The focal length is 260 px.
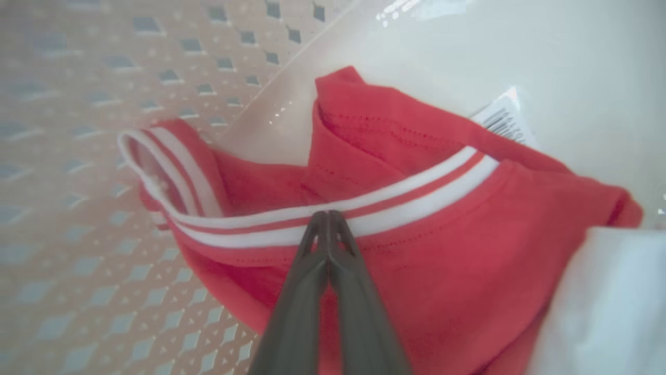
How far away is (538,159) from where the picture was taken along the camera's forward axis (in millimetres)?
139

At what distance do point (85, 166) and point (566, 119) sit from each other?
0.824 ft

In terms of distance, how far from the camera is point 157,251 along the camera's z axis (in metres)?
0.146

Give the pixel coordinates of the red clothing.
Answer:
(442, 250)

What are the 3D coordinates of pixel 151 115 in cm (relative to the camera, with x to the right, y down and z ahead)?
(-9.5, -4.2, 12.7)

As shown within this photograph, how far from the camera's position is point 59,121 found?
93 millimetres

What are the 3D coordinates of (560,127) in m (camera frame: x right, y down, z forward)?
(0.129, -0.041, 0.143)

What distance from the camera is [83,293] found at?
0.357 feet

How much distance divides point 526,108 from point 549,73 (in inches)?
0.80

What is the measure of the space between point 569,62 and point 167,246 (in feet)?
0.805

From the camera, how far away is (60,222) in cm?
10.8

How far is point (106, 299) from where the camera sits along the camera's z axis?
116 mm

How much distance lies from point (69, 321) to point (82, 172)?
0.217 feet

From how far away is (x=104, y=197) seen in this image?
12.8cm

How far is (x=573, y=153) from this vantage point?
0.144 metres
